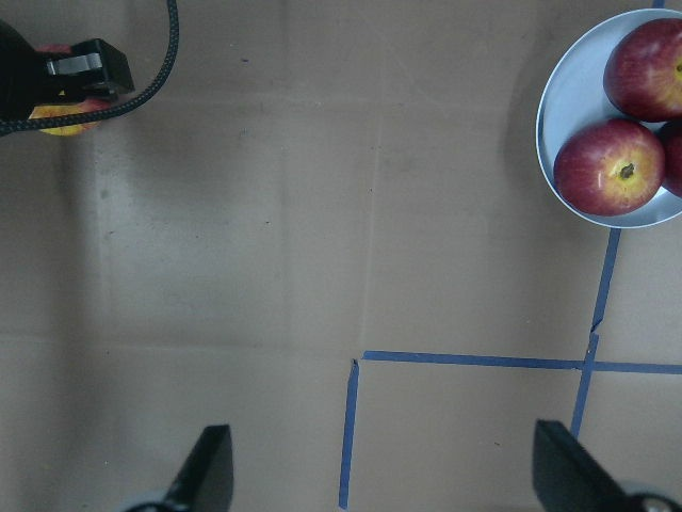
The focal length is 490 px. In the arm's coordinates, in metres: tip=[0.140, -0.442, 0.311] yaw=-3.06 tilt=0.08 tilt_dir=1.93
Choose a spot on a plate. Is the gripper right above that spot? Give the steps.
Plate: pixel (573, 101)
Where the gripper would land: (350, 258)
Error right in the image ≈ 0.195 m
Error up in the image ≈ 0.138 m
Image right, in the arm's axes = (cos(yaw), sin(yaw)) = (cos(-3.06), sin(-3.06)) = (-0.997, -0.082)
Image up, in the arm's axes = (-sin(yaw), cos(yaw)) = (0.082, -0.997)
Move = error right × image right + error up × image up = 0.195 × (-0.997, -0.082) + 0.138 × (0.082, -0.997) = (-0.183, -0.154) m
Goal = tip + move = (0.140, -0.442) + (-0.183, -0.154) = (-0.043, -0.596) m
Distance to move = √((-0.183)² + (-0.154)²) = 0.239 m
Lined up (within 0.02 m)? 0.239 ≥ 0.02, so no
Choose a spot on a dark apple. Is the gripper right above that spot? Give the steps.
Dark apple: pixel (610, 168)
Where the gripper would land: (350, 258)
Error right in the image ≈ 0.199 m
Error up in the image ≈ 0.081 m
Image right, in the arm's axes = (cos(yaw), sin(yaw)) = (cos(-3.06), sin(-3.06)) = (-0.997, -0.082)
Image up, in the arm's axes = (-sin(yaw), cos(yaw)) = (0.082, -0.997)
Move = error right × image right + error up × image up = 0.199 × (-0.997, -0.082) + 0.081 × (0.082, -0.997) = (-0.192, -0.097) m
Goal = tip + move = (0.140, -0.442) + (-0.192, -0.097) = (-0.052, -0.539) m
Distance to move = √((-0.192)² + (-0.097)²) = 0.215 m
Lined up (within 0.02 m)? 0.215 ≥ 0.02, so no
